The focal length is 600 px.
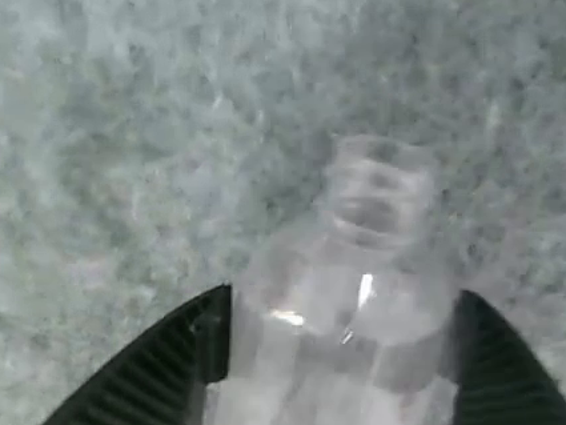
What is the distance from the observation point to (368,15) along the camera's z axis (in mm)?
112

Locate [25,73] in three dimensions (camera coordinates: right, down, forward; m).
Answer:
(-0.051, -0.028, 0.123)

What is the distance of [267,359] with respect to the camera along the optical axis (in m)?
0.136

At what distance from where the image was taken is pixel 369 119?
4.76 inches

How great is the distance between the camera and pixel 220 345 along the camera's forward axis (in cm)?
12.3

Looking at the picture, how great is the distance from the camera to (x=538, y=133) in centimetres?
11.9

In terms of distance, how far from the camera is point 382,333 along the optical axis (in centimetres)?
13.1

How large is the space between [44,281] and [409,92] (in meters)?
0.094

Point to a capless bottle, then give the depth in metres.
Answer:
[378, 204], 0.126 metres

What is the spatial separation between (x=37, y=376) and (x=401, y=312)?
3.74 inches

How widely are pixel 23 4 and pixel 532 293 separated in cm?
12.3

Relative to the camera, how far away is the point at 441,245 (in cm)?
13.1

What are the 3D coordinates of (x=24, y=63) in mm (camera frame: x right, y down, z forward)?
(-51, -30, 122)

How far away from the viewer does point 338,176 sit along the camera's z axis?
0.413 feet

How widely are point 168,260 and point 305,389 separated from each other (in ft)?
0.143
